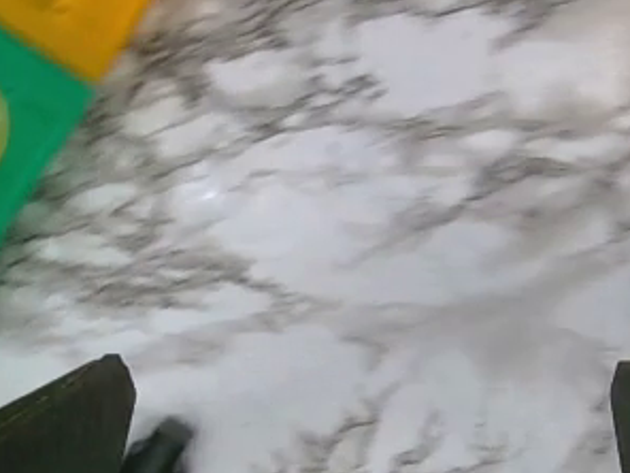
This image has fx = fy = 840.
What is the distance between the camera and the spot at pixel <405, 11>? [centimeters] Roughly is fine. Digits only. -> 34
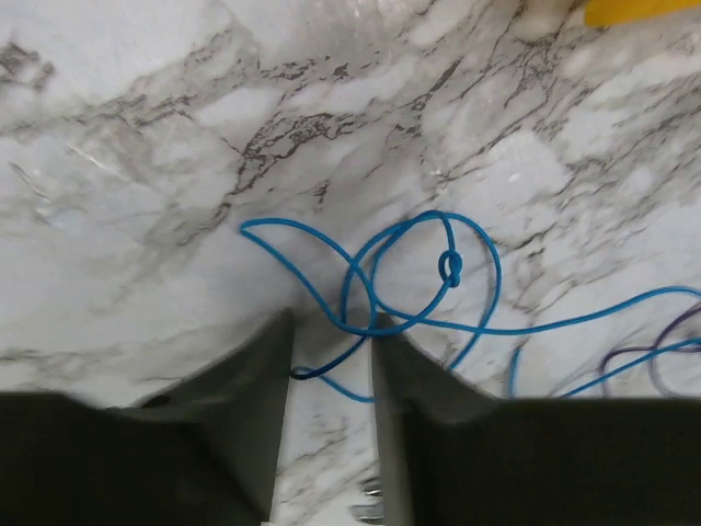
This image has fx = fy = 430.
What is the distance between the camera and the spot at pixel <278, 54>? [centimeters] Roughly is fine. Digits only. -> 12
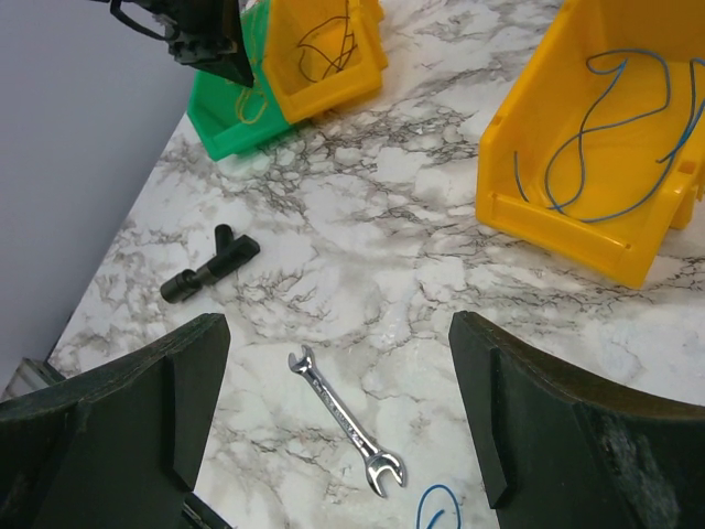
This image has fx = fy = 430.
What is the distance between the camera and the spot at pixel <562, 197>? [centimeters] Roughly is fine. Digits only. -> 32
